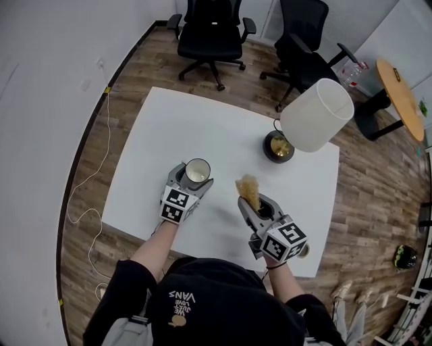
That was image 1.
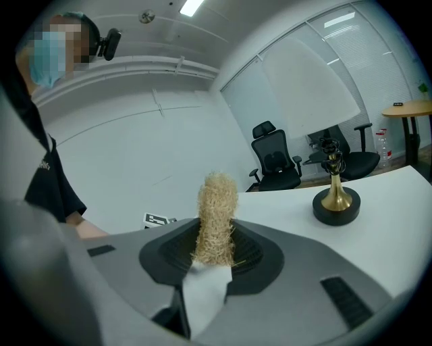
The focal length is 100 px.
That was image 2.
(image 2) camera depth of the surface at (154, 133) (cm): 135
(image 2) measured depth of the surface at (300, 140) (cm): 137
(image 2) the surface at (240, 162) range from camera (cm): 222
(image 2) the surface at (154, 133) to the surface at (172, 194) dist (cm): 93
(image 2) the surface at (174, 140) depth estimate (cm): 150
